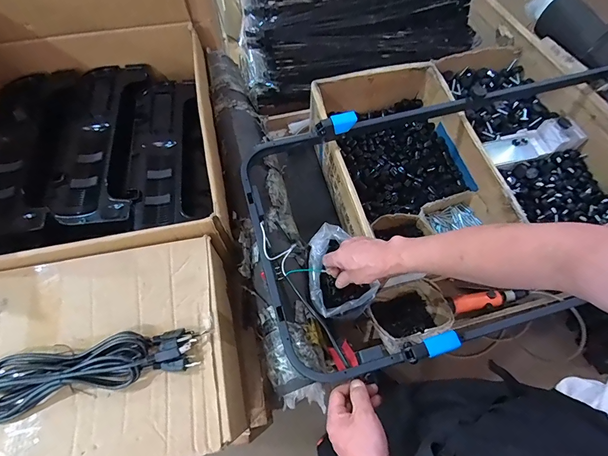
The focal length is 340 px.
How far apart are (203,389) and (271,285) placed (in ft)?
0.63

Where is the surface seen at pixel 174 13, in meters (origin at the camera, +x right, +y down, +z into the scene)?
(-0.318, -0.526, 0.845)

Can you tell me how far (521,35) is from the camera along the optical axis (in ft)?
3.41

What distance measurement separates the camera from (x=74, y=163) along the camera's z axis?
765 mm

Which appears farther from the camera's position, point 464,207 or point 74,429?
point 464,207

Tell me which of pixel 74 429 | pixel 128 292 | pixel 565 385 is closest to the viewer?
pixel 565 385

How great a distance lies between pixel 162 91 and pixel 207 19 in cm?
21.9

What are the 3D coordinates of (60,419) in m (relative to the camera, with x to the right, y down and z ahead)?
(-0.361, 0.283, 0.510)

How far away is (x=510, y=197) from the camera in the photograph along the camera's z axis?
74.7 centimetres

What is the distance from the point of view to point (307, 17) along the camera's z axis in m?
1.57

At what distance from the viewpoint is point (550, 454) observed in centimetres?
27.3

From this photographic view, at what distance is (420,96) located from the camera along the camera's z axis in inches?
40.88

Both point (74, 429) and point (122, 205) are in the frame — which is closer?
point (74, 429)

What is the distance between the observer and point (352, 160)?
958mm

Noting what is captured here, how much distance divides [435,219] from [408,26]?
4.006ft

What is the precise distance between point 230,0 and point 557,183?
7.500ft

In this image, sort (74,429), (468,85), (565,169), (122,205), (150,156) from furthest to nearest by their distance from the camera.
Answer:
(468,85) → (565,169) → (150,156) → (122,205) → (74,429)

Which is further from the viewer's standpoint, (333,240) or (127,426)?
(333,240)

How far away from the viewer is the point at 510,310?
82.1 cm

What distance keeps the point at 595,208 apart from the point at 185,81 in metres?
1.11

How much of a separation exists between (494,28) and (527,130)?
412 millimetres

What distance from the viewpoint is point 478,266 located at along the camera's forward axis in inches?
18.79

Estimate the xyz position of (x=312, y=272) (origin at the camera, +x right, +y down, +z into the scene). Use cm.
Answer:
(1.6, 8.7, 68.0)
